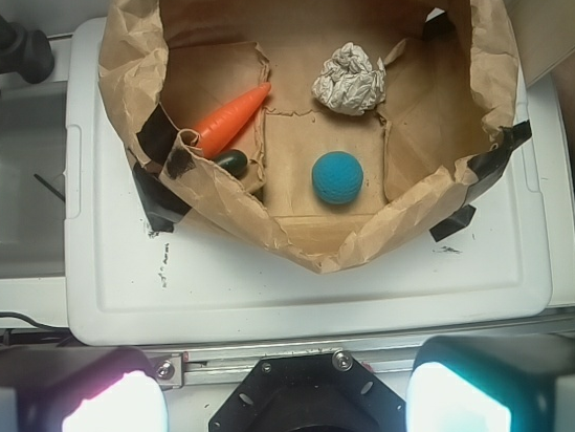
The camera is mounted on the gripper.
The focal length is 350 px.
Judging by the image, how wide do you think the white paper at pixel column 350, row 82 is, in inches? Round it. 2
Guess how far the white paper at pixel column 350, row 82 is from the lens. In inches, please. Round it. 10
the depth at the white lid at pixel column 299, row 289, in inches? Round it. 11
